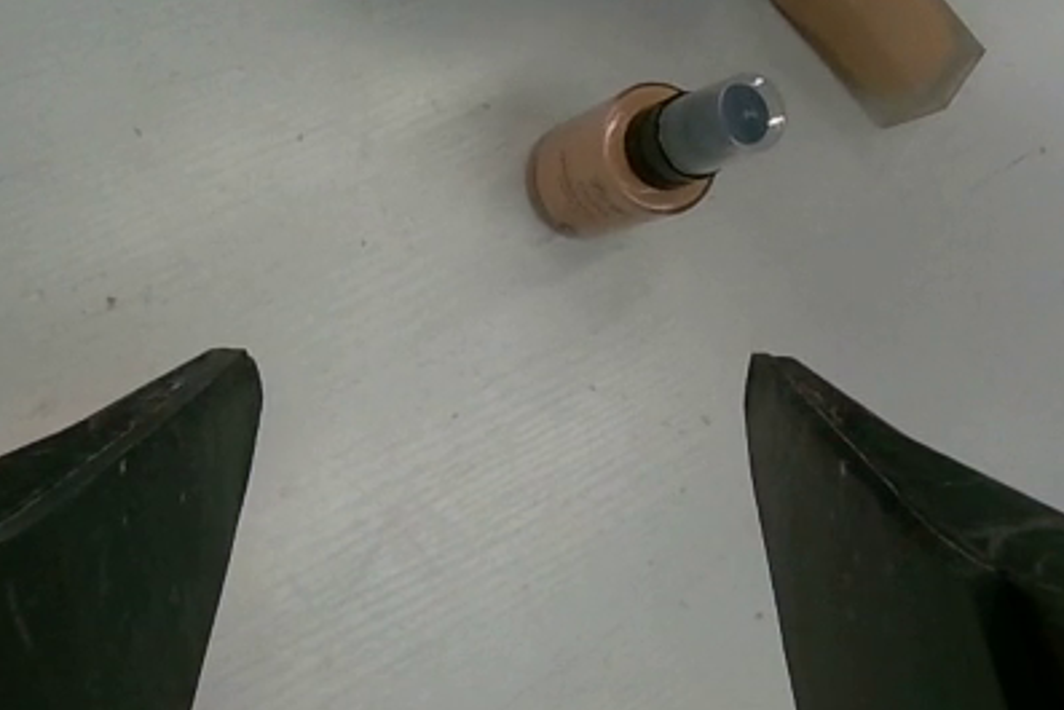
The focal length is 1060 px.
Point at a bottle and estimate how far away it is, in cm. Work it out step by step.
Pixel: (641, 156)
Edge pixels: (628, 92), (685, 207)
Span in pixels = sqrt((685 - 628)^2 + (207 - 92)^2) = 128 px
True span: about 3.4 cm
Distance from the camera = focal length * true span / span in pixels = 1060 * 3.4 / 128 = 28.2 cm
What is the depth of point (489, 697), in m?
0.301
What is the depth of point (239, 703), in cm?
27.5
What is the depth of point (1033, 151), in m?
0.406
